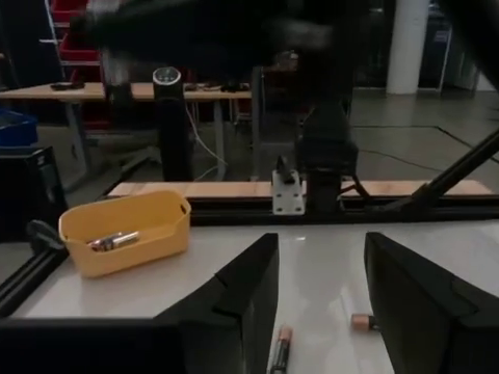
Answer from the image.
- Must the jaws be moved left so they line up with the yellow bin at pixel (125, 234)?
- Yes
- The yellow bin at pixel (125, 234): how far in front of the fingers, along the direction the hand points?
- ~32.8 cm
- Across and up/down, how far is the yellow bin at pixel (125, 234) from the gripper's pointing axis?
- 24.3 cm to the left, 16.6 cm down
